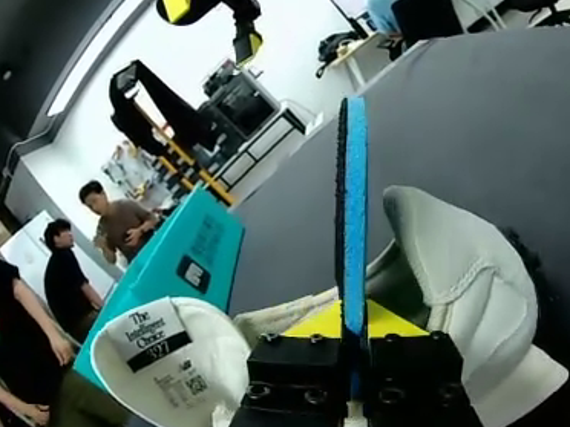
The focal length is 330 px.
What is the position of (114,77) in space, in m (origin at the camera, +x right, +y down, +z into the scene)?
(-1.283, -0.905, 1.952)

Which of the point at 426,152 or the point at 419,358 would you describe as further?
the point at 426,152

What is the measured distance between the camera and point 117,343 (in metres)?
0.131

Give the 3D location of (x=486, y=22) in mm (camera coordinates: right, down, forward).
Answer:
(1950, -1932, 2364)

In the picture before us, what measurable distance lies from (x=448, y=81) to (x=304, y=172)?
343 mm

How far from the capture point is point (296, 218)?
0.528 metres

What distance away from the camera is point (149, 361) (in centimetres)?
13.9

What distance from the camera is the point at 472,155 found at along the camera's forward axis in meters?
0.278

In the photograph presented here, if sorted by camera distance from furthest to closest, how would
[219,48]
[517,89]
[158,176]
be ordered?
[158,176] → [219,48] → [517,89]

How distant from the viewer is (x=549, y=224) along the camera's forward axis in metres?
0.162

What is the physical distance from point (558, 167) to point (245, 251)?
514 millimetres

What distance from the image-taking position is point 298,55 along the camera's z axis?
276.4 cm

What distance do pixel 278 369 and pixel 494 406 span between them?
9.3 cm

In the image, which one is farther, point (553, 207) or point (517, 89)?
point (517, 89)

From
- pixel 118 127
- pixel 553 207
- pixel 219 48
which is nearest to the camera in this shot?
pixel 553 207

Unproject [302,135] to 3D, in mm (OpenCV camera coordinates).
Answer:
(154, -721, 2943)

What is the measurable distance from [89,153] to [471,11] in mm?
4324

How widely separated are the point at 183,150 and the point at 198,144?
5.60 inches

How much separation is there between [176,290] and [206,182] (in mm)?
2303

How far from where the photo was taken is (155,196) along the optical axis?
10.719 ft

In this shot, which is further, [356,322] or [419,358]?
[356,322]

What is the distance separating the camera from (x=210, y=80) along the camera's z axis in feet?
8.337

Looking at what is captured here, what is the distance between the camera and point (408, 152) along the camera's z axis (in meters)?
0.391
